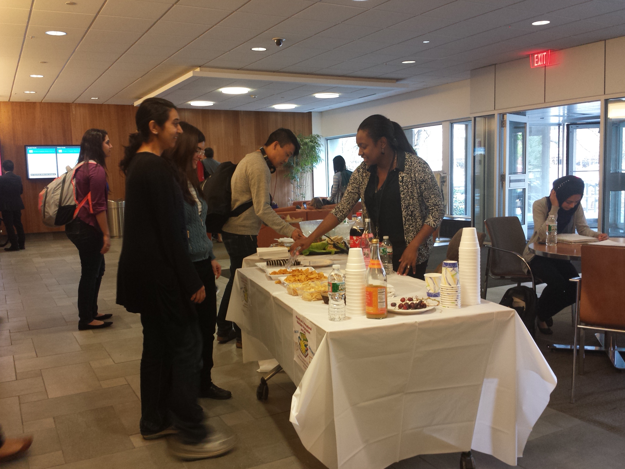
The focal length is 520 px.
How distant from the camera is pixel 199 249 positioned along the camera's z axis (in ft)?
8.60

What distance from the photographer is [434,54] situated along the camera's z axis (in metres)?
7.57

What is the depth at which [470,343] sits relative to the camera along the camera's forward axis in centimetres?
200

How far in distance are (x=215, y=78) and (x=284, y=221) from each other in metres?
5.77

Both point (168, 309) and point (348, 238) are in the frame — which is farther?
point (348, 238)

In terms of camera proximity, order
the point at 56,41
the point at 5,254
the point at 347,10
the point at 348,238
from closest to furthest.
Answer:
the point at 348,238, the point at 347,10, the point at 56,41, the point at 5,254

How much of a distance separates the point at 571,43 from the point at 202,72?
5372 mm

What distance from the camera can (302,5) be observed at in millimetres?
5176

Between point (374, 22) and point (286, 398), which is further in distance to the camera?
point (374, 22)

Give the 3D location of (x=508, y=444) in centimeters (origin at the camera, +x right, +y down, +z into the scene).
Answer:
(78, 84, 206)

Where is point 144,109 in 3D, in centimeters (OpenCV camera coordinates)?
(-73, -54, 225)

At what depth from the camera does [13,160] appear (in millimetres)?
11586

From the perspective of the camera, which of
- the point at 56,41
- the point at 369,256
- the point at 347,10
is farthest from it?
the point at 56,41

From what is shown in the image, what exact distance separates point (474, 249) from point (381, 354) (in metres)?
0.56

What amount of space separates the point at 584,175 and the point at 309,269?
8.57m

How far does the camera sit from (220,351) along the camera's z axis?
155 inches

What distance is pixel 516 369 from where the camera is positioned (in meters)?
2.01

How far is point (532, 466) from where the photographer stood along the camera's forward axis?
222 centimetres

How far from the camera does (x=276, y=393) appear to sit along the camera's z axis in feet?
10.3

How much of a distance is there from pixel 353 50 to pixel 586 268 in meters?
5.20

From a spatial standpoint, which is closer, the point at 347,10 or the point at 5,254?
the point at 347,10

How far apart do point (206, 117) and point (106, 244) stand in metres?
9.03

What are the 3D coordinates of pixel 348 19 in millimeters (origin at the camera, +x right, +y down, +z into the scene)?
(393, -2381, 5719)
